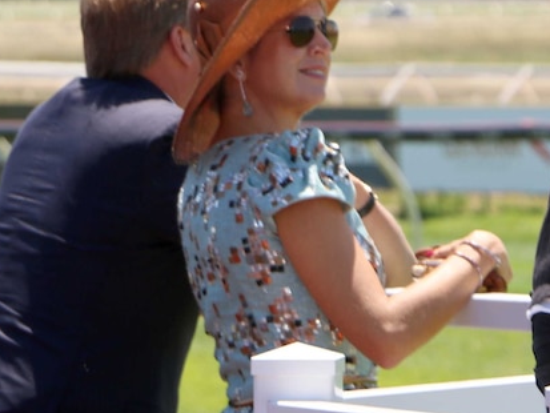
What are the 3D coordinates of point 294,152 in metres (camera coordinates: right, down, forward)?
(0.03, -0.07, 4.87)

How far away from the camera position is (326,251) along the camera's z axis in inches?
189

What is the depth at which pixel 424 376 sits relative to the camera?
70.6 feet

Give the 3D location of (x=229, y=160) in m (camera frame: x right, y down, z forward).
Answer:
(-0.06, -0.06, 4.97)

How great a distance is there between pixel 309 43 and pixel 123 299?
0.50 meters

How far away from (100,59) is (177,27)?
0.43ft

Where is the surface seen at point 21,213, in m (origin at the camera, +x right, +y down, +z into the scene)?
(-0.37, 0.01, 5.41)

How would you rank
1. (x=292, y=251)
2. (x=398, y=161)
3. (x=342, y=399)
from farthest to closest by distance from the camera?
(x=398, y=161) → (x=292, y=251) → (x=342, y=399)

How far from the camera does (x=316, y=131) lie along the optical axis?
492 cm

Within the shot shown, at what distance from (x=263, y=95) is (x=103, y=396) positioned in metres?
0.50

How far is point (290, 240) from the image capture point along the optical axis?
4812 millimetres

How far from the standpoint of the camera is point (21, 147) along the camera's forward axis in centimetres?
551

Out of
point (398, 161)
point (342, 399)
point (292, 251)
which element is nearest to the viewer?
point (342, 399)

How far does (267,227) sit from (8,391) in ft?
1.95

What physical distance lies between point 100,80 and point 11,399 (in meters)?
0.56

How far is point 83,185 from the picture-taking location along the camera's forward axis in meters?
5.31

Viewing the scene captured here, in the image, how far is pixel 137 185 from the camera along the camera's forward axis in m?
5.31

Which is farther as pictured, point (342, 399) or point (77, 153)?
point (77, 153)

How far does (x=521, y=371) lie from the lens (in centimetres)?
2211

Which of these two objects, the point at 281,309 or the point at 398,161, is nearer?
the point at 281,309

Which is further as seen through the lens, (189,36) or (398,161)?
(398,161)

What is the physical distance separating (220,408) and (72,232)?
13.4m

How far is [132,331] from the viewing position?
5.30 m
